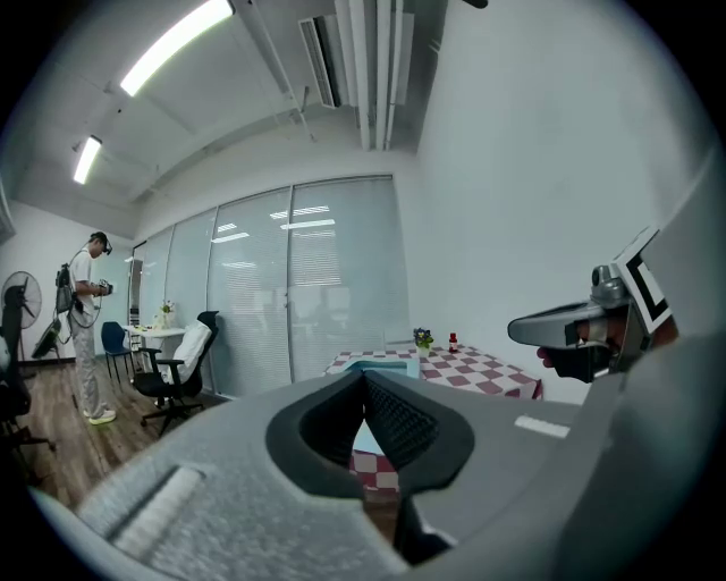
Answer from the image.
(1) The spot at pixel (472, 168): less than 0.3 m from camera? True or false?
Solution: False
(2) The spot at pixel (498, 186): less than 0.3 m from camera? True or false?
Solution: False
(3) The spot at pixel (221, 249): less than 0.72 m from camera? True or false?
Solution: False
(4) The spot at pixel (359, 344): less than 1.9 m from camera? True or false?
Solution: True
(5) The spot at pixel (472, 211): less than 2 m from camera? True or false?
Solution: True
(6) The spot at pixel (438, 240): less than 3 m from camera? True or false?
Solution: True
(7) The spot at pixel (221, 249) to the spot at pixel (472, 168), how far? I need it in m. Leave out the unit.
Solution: 2.45
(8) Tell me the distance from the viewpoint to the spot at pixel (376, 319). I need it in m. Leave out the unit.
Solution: 1.46
